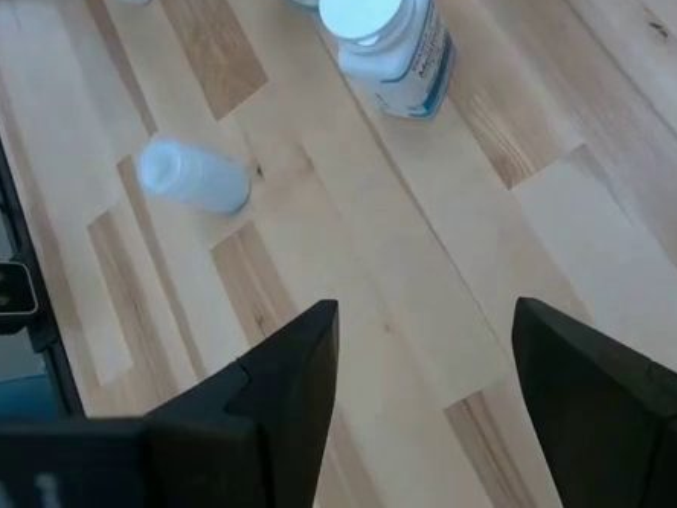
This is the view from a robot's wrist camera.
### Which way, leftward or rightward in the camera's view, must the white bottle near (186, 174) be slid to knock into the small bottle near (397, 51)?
rightward

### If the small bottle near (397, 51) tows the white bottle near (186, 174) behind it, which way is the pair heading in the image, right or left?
right

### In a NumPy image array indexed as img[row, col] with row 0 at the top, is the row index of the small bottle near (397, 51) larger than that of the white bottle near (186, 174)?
no

